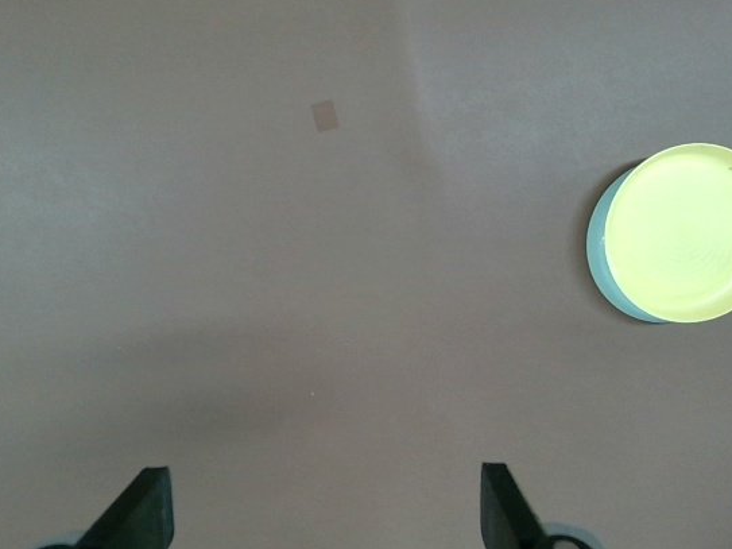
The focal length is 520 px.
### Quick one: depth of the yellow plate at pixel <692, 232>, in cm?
Approximately 56.1 cm.

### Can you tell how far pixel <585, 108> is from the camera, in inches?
Approximately 21.9 in.

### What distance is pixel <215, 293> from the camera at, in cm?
It's 57.5 cm away.

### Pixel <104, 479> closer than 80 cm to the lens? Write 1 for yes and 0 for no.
1

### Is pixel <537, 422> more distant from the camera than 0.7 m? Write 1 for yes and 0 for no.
0

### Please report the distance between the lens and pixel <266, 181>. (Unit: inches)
About 22.1 in from the camera.

